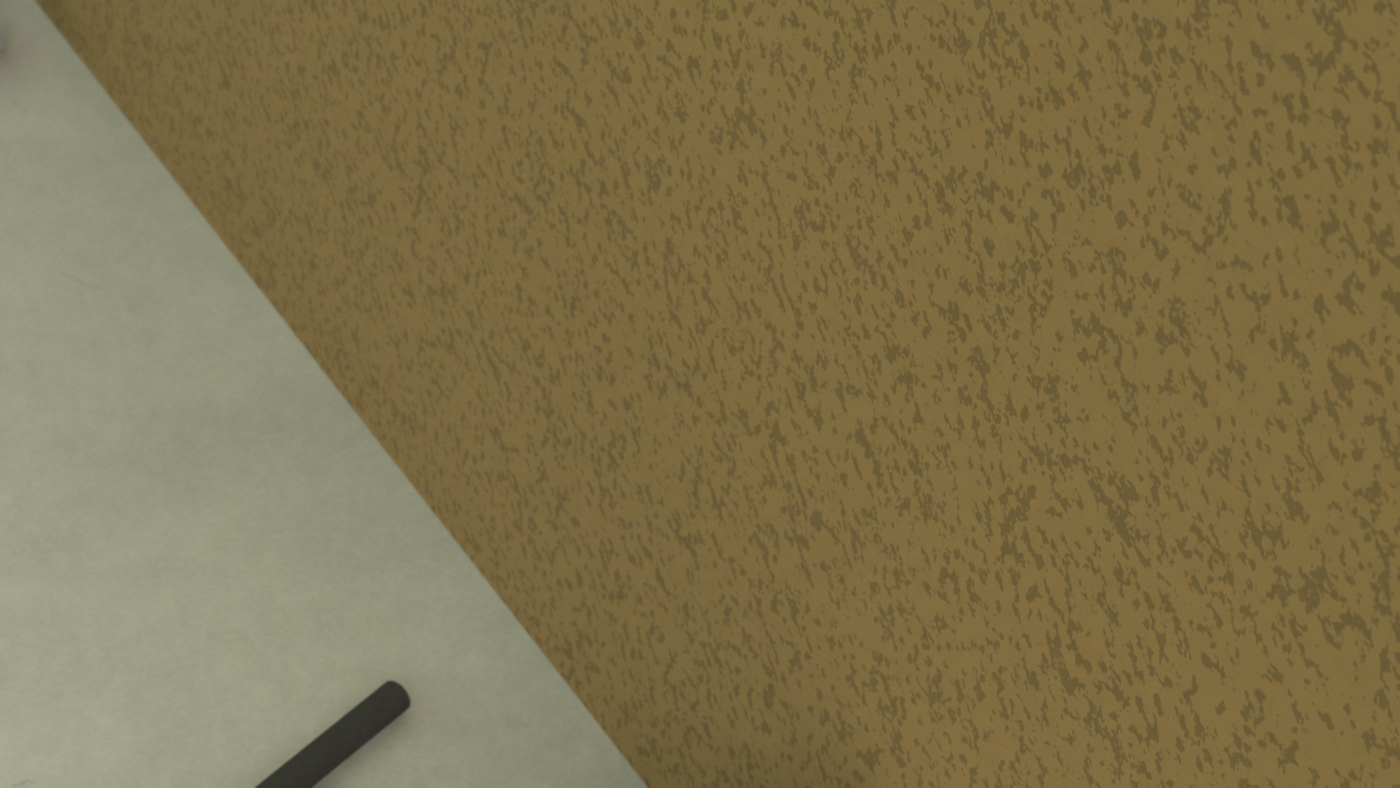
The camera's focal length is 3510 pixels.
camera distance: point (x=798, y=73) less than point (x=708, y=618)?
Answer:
Yes
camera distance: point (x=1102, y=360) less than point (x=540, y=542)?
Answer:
Yes
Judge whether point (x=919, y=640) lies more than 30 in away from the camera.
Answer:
No
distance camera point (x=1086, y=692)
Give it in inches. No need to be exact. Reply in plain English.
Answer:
Point (x=1086, y=692) lies at roughly 11 in from the camera.
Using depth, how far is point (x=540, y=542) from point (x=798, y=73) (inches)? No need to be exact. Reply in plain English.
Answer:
The estimated distance from point (x=798, y=73) to point (x=540, y=542) is 4 in.
